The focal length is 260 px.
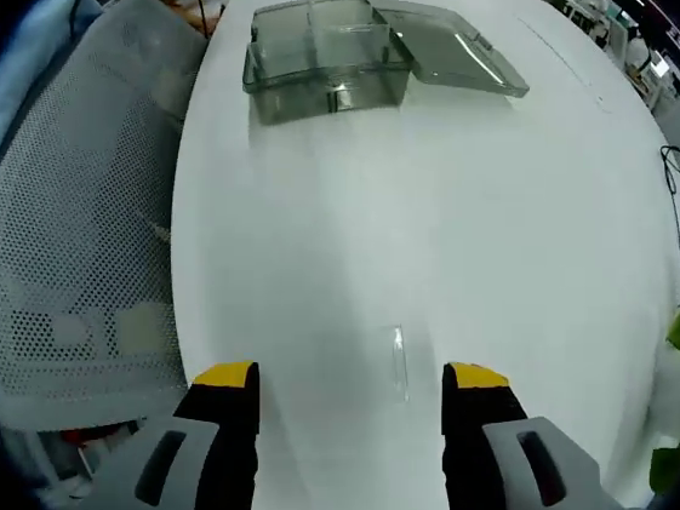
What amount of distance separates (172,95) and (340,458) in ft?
1.26

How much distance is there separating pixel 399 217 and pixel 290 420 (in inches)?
5.51

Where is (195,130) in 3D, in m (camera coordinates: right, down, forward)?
(-0.128, -0.108, 0.180)

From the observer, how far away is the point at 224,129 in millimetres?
177

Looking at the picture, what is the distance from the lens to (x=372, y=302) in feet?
0.46

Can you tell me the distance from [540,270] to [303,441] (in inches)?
7.50

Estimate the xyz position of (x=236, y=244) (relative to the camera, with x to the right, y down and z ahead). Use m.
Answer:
(-0.065, -0.007, 0.153)

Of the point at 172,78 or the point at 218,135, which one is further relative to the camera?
the point at 172,78

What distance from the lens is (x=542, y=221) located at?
14.6cm

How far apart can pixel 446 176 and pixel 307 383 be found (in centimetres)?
15.8

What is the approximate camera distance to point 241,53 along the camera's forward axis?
0.676 ft

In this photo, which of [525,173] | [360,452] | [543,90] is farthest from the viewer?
[543,90]

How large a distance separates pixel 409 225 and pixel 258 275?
0.311 ft

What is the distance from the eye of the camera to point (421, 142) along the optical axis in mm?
164

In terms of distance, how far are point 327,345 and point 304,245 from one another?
60 millimetres

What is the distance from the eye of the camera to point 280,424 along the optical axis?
0.13m

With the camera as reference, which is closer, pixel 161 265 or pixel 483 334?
pixel 483 334

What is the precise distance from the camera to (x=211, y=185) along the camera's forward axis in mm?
164

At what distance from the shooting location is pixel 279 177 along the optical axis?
0.532 feet

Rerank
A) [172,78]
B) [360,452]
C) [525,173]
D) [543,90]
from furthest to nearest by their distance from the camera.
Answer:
[172,78], [543,90], [525,173], [360,452]

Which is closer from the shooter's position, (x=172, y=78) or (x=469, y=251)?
(x=469, y=251)

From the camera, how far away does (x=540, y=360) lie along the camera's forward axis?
0.12 metres

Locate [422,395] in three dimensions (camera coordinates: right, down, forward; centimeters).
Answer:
(4.7, 8.2, 12.7)
